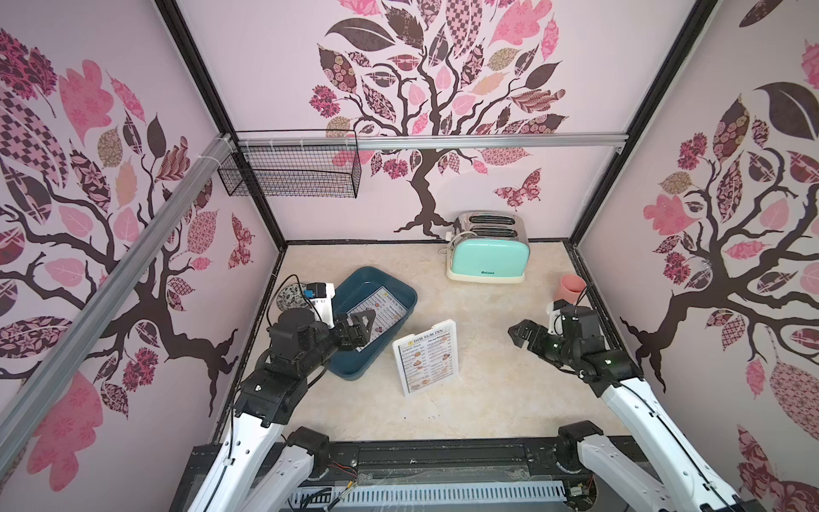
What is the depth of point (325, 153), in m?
0.94
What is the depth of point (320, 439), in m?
0.67
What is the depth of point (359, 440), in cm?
80.1
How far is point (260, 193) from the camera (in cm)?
105.9
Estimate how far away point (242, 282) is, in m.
1.01
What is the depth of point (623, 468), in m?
0.56
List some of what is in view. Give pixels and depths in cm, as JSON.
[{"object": "clear acrylic menu holder", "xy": [429, 359], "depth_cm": 80.3}, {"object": "old menu sheet", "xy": [427, 359], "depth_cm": 80.3}, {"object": "mint green toaster", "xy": [486, 246], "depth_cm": 99.4}, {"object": "black wire basket", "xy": [326, 163], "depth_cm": 96.4}]
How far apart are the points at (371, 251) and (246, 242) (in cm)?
42.9
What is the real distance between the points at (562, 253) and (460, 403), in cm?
73.1
